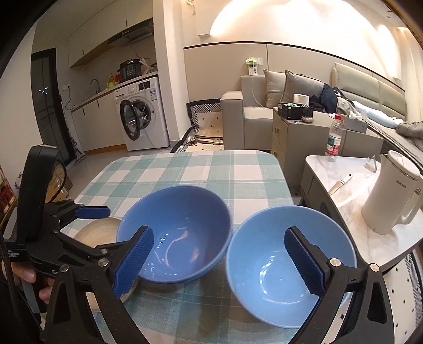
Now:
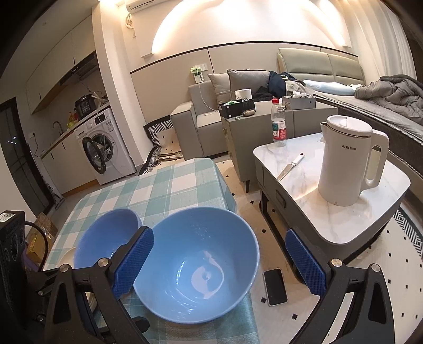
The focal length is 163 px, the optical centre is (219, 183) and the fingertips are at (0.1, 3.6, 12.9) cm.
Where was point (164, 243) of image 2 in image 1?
[256, 234]
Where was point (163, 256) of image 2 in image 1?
[252, 246]
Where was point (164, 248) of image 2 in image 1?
[254, 239]
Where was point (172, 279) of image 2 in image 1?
[257, 272]
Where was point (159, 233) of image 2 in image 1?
[256, 223]
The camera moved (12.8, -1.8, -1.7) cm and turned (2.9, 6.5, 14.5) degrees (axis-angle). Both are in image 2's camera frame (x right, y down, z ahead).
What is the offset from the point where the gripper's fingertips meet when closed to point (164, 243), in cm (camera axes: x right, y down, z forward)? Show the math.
In image 1: (256, 234)
Lens distortion: too large to triangulate
Estimated depth ≈ 22.9 cm
Right of the camera ≈ -8.6 cm
Down from the camera ≈ 9.3 cm
Offset = (right, down, depth) - fingertips = (-8.6, 9.3, 22.9) - (0.1, 3.6, 12.9) = (-8.7, 5.7, 10.0) cm
Between the fingers? no
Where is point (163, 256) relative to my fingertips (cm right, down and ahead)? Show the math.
In image 1: (252, 246)
Lens distortion: too large to triangulate
Estimated depth ≈ 22.0 cm
Right of the camera ≈ -8.5 cm
Down from the camera ≈ 11.2 cm
Offset = (right, down, depth) - fingertips = (-8.5, 11.2, 22.0) - (0.1, 3.6, 12.9) = (-8.6, 7.6, 9.1) cm
Between the fingers? no
